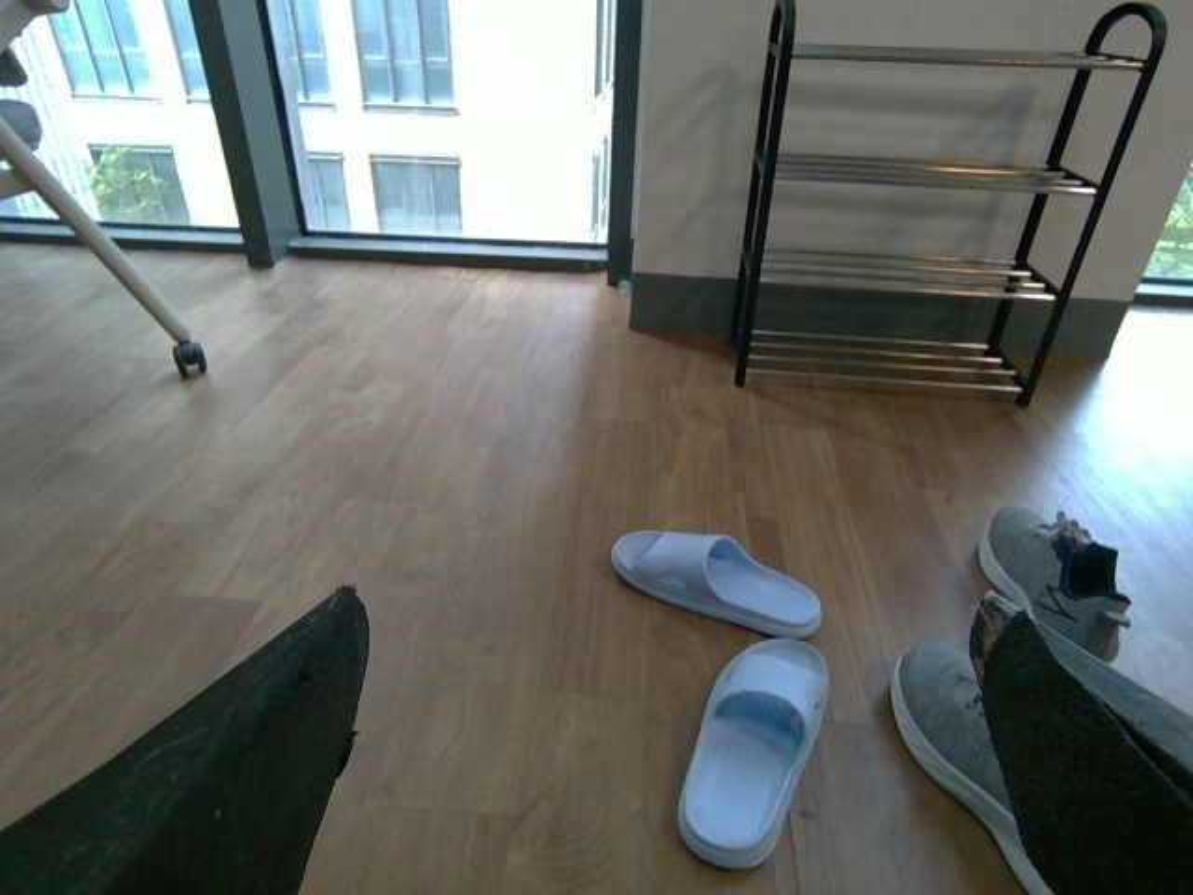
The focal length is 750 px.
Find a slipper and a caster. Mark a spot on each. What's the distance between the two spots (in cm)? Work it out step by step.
Slipper: pixel (701, 573), depth ≈ 76.3 cm
Caster: pixel (189, 353), depth ≈ 127.1 cm
Gap in the image plane ≈ 86.1 cm
Depth gap = 127.1 − 76.3 = 50.8 cm
Straight-line distance = √(gap in the image plane² + depth gap²) = √(86.1² + 50.8²) = 100.0 cm
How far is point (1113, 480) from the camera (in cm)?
100.1
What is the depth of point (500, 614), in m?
0.795
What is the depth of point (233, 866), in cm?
7.1
